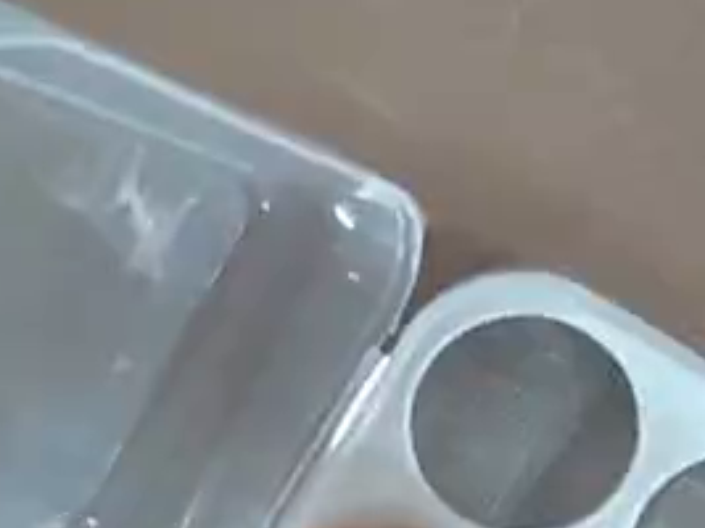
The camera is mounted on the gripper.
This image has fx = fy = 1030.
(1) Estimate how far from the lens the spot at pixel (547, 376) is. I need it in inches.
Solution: 7.9 inches
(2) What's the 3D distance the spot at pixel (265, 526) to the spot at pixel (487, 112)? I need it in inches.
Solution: 3.5 inches
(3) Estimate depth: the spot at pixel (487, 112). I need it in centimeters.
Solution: 20.2 centimeters
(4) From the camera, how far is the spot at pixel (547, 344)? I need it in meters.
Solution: 0.197 meters
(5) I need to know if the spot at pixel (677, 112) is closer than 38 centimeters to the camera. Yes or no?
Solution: yes
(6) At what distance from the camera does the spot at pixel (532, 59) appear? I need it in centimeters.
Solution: 20.0 centimeters
